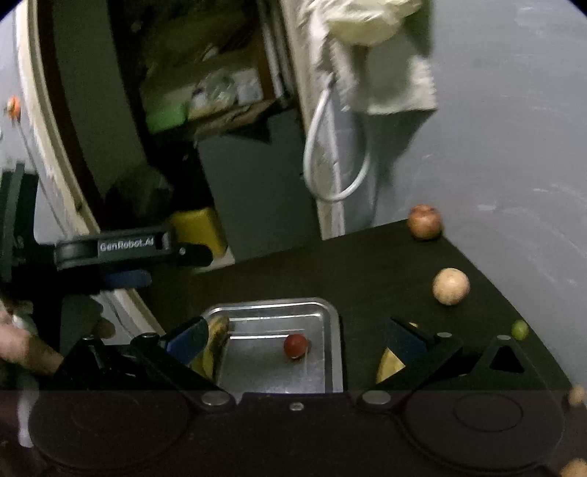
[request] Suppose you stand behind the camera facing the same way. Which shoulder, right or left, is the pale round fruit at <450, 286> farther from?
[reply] left
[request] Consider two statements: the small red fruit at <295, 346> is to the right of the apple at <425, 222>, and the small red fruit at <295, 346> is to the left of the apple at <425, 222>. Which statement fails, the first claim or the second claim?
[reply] the first claim
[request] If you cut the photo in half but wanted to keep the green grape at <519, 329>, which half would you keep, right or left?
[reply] right
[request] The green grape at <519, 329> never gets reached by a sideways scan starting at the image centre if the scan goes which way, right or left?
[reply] left
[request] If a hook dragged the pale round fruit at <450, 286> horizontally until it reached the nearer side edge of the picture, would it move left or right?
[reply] right
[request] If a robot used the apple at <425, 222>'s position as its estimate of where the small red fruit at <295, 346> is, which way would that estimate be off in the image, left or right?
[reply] right
